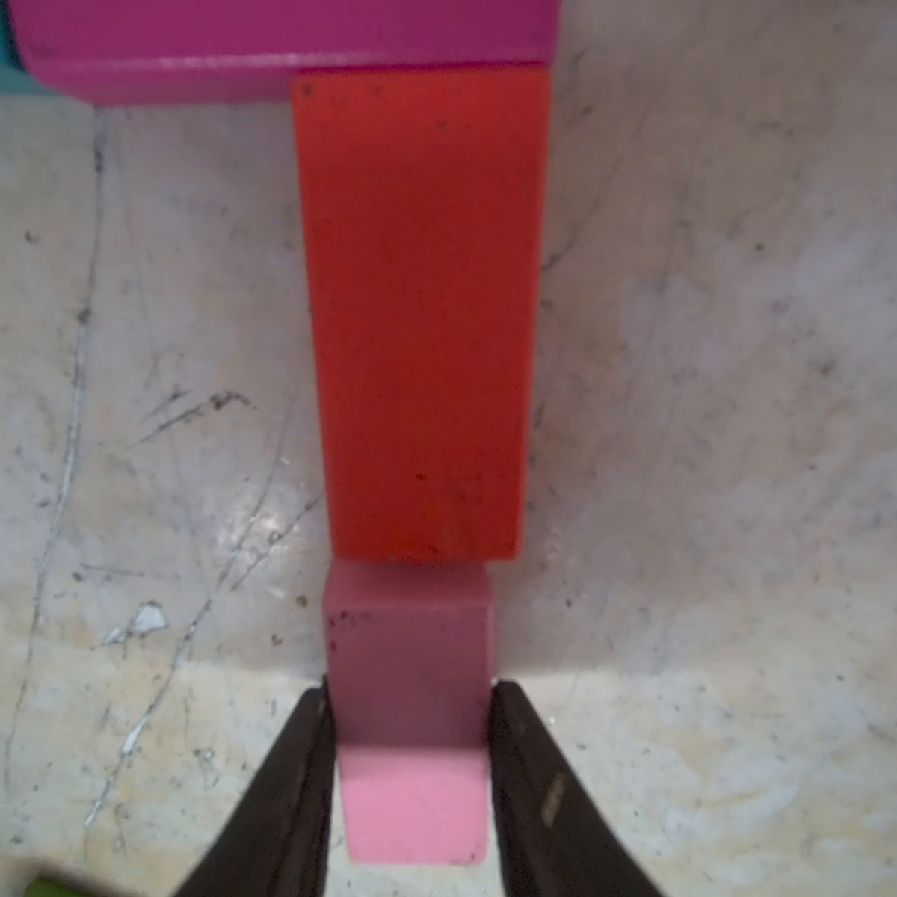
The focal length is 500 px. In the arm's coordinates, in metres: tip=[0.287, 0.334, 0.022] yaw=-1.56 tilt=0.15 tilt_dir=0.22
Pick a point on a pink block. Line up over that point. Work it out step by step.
Pink block: pixel (409, 614)
Going straight down, the gripper lands at: (405, 730)
Gap right in the picture: about 0.000 m
Gap up in the picture: about 0.028 m
Picture right, in the arm's axes = (cos(yaw), sin(yaw)) = (cos(-1.56), sin(-1.56)) = (0.011, -1.000)
Picture up, in the arm's axes = (-sin(yaw), cos(yaw)) = (1.000, 0.011)
Move = gap right * picture right + gap up * picture up = 0.000 * (0.011, -1.000) + 0.028 * (1.000, 0.011) = (0.028, 0.000) m
New position = tip + move = (0.287, 0.334) + (0.028, 0.000) = (0.315, 0.334) m
Length of the move = sqrt(0.028^2 + 0.000^2) = 0.028 m
Lined up already (within 0.02 m)? 0.028 >= 0.02, so no
